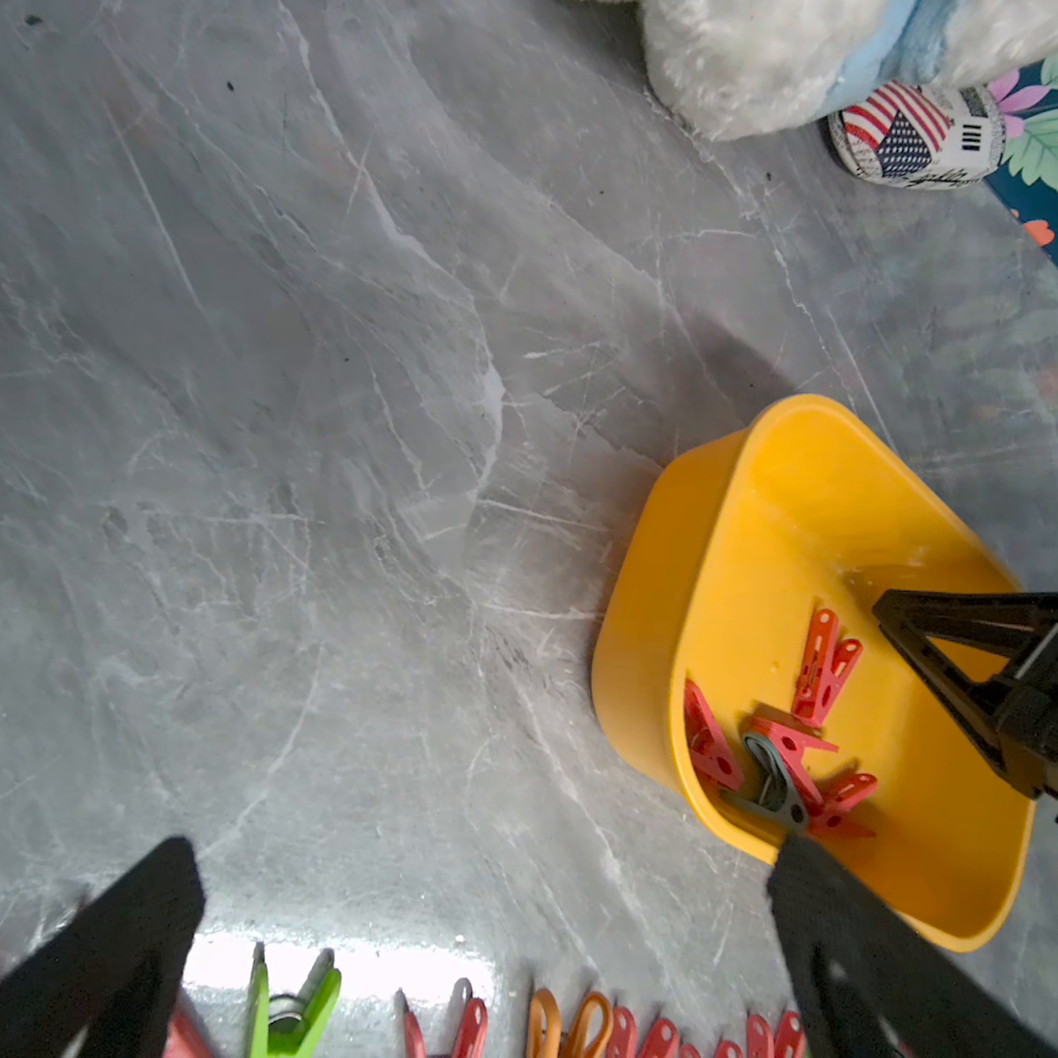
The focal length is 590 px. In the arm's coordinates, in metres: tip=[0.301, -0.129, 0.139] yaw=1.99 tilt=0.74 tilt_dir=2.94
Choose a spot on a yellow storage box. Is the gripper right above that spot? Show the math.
Yellow storage box: at (713, 514)
Going straight down, the gripper lands at: (329, 724)
Gap right in the image ≈ 0.116 m
Gap up in the image ≈ 0.068 m
Image right, in the arm's axes = (cos(yaw), sin(yaw)) = (cos(1.99), sin(1.99)) = (-0.407, 0.913)
Image up, in the arm's axes = (-sin(yaw), cos(yaw)) = (-0.913, -0.407)
Move = gap right * image right + gap up * image up = 0.116 * (-0.407, 0.913) + 0.068 * (-0.913, -0.407) = (-0.109, 0.078) m
Goal = tip + move = (0.301, -0.129) + (-0.109, 0.078) = (0.192, -0.051) m
Length of the move = sqrt((-0.109)^2 + 0.078^2) = 0.134 m
Lined up (within 0.02 m)? 0.134 >= 0.02, so no
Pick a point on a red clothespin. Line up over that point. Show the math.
Red clothespin: at (823, 653)
Going straight down, the gripper lands at: (329, 724)
Gap right in the image ≈ 0.250 m
Gap up in the image ≈ 0.012 m
Image right, in the arm's axes = (cos(yaw), sin(yaw)) = (cos(1.99), sin(1.99)) = (-0.407, 0.913)
Image up, in the arm's axes = (-sin(yaw), cos(yaw)) = (-0.913, -0.407)
Move = gap right * image right + gap up * image up = 0.250 * (-0.407, 0.913) + 0.012 * (-0.913, -0.407) = (-0.113, 0.223) m
Goal = tip + move = (0.301, -0.129) + (-0.113, 0.223) = (0.188, 0.094) m
Length of the move = sqrt((-0.113)^2 + 0.223^2) = 0.250 m
Lined up to begin with (within 0.02 m)? 0.250 >= 0.02, so no
